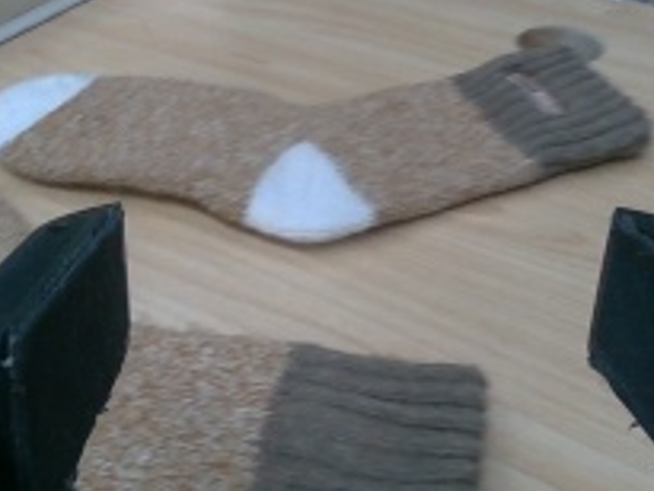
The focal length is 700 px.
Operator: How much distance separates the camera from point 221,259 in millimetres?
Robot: In this image, the depth of point 221,259 is roughly 282 mm.
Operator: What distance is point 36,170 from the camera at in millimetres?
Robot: Seen from the camera, point 36,170 lies at a depth of 310 mm.
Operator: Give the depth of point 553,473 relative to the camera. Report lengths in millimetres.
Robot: From the look of it, point 553,473 is 214 mm from the camera.
